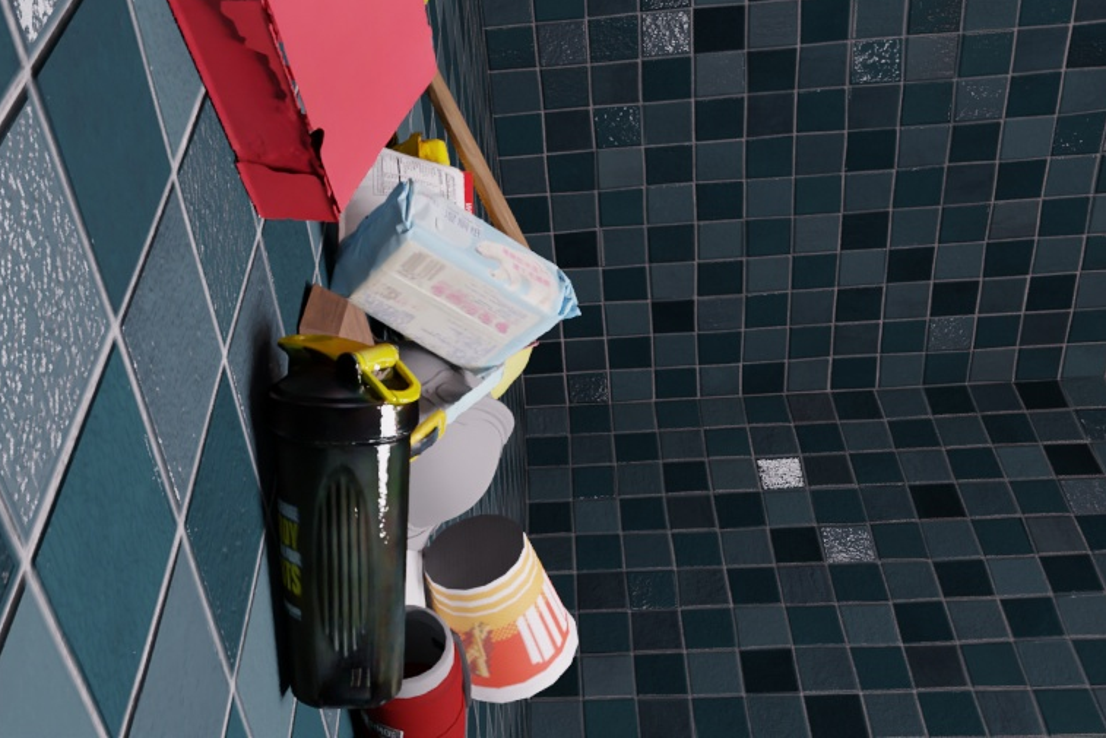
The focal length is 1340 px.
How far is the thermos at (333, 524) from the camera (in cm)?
82.9
